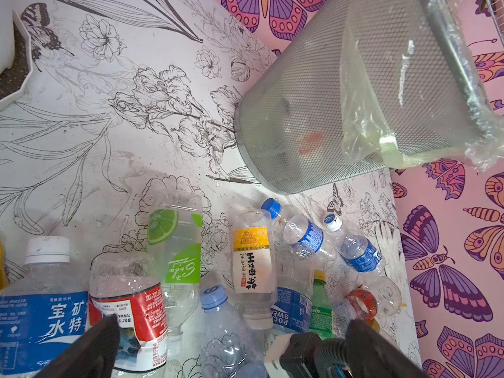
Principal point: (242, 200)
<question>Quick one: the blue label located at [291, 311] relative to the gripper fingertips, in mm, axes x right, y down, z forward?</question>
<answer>(80, 94, 226)</answer>
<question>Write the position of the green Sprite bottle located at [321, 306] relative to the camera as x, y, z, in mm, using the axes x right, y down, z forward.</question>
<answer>(140, 159, 368)</answer>
